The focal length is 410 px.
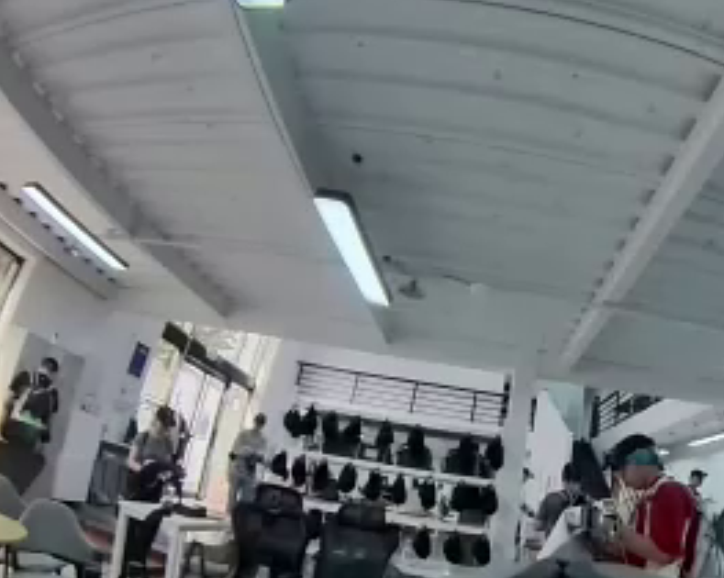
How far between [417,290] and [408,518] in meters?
1.909

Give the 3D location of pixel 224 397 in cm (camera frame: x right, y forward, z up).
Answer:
(-220.7, 682.6, -161.0)

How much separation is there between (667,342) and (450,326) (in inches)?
86.16

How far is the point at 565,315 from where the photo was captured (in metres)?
3.298

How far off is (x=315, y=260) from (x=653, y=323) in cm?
286.8

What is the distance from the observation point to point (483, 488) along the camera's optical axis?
10.421 feet

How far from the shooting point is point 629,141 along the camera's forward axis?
1.657m

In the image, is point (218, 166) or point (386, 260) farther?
point (386, 260)

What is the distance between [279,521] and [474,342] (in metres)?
2.700

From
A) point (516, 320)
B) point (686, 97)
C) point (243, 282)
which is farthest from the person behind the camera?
point (243, 282)

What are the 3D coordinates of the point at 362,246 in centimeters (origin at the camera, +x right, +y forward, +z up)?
(-0.4, 256.7, 24.8)

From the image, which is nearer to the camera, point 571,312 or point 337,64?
point 337,64

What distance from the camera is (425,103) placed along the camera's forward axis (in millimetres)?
1974

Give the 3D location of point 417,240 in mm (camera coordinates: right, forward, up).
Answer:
(373, 3025, 344)

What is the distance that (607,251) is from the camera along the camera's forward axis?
238.5 cm

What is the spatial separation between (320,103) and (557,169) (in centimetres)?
124.1

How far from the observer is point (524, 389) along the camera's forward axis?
3.907 metres

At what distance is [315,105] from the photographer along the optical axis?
7.276 feet

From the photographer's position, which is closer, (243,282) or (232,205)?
(232,205)

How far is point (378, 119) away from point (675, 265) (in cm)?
205.0

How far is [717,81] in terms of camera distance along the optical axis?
3.956 ft

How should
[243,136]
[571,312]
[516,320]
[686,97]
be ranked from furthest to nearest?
[516,320] > [571,312] > [243,136] > [686,97]

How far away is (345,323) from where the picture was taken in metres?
4.790
